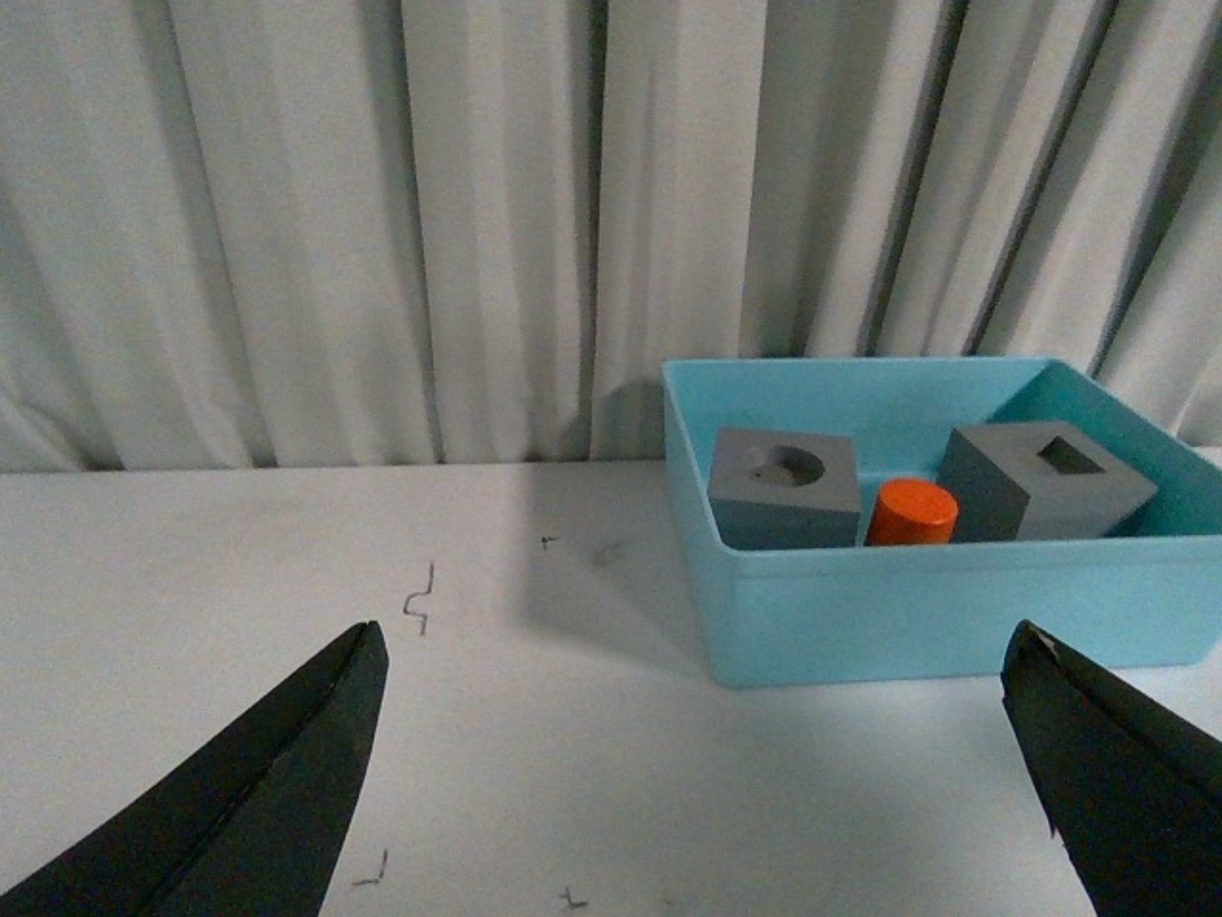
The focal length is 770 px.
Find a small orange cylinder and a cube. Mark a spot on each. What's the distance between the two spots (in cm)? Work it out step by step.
Small orange cylinder: pixel (913, 511), depth: about 43.9 cm
Cube: pixel (783, 488), depth: about 45.1 cm
Gap in the image plane: about 7.4 cm
Depth gap = 45.1 - 43.9 = 1.2 cm
Distance = sqrt(gap in the image plane^2 + depth gap^2) = sqrt(7.4^2 + 1.2^2) = 7.5 cm
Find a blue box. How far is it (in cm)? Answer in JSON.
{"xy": [812, 616], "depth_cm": 39.1}
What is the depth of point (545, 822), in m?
0.359
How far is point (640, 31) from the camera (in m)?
0.445
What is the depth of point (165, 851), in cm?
6.2
